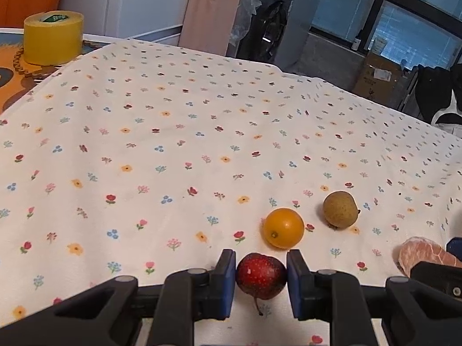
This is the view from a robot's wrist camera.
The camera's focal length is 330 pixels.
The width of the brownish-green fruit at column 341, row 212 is 25 millimetres.
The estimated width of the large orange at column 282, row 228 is 25 millimetres.
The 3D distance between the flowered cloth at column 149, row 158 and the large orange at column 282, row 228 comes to 113 millimetres.
